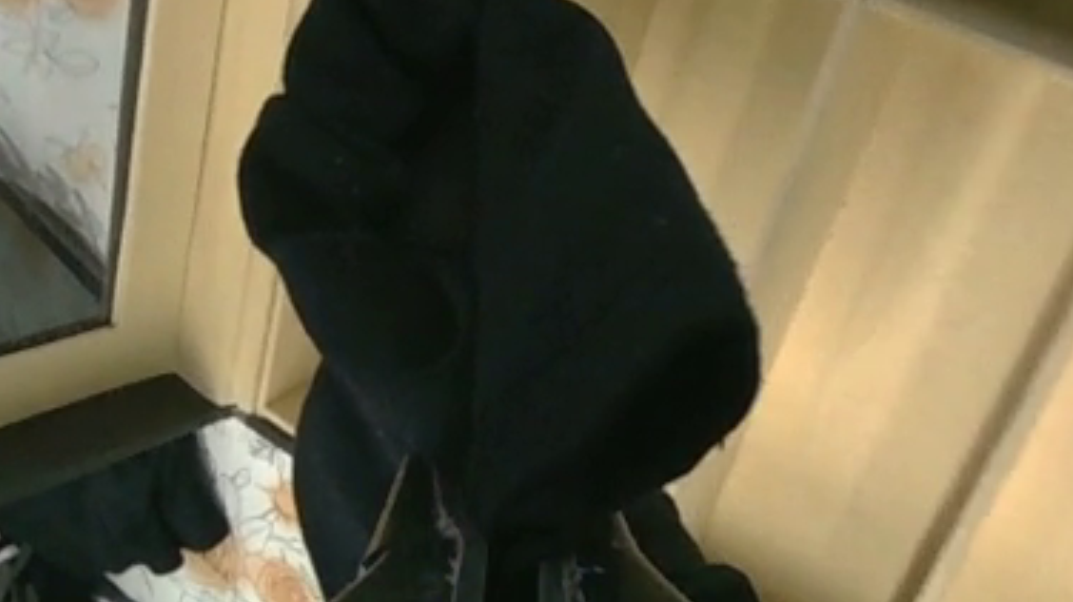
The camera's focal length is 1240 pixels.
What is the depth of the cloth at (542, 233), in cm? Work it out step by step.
Physical span ≈ 4.3 cm
Endpoints: (286, 282), (701, 203)
Span in pixels = sqrt((701 - 286)^2 + (282 - 203)^2) = 422 px
Depth = focal length * physical span / span in pixels = 1240 * 4.3 / 422 = 12.6 cm
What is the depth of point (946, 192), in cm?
27.0
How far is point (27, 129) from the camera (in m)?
0.437
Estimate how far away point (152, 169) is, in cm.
31.2
